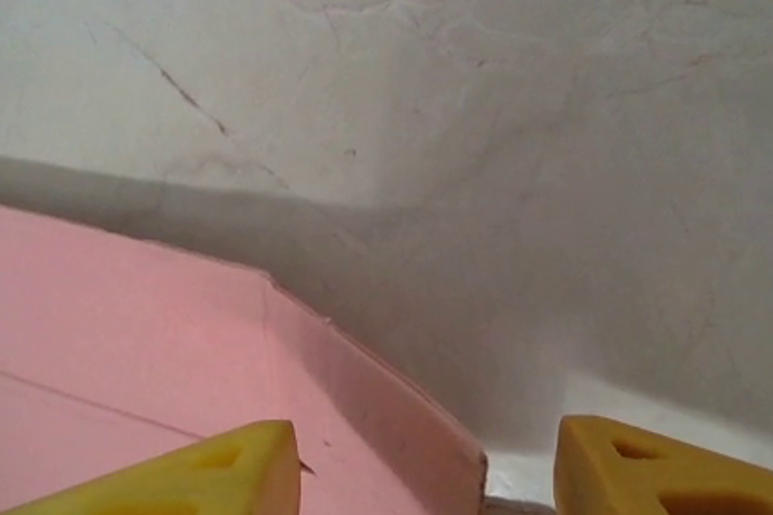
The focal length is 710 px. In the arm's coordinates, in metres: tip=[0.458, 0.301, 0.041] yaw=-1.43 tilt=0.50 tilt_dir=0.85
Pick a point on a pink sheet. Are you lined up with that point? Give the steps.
Pink sheet: at (31, 355)
Going straight down, the gripper lands at: (469, 397)
Error right in the picture ≈ -0.094 m
Error up in the picture ≈ -0.003 m
Picture right, in the arm's axes = (cos(yaw), sin(yaw)) = (cos(-1.43), sin(-1.43)) = (0.140, -0.990)
Picture up, in the arm's axes = (-sin(yaw), cos(yaw)) = (0.990, 0.140)
Move = error right × picture right + error up × picture up = -0.094 × (0.140, -0.990) + (-0.003) × (0.990, 0.140) = (-0.016, 0.093) m
Target = tip + move = (0.458, 0.301) + (-0.016, 0.093) = (0.442, 0.394) m
Distance to move = √((-0.016)² + 0.093²) = 0.094 m
Lined up (within 0.02 m)? 0.094 ≥ 0.02, so no
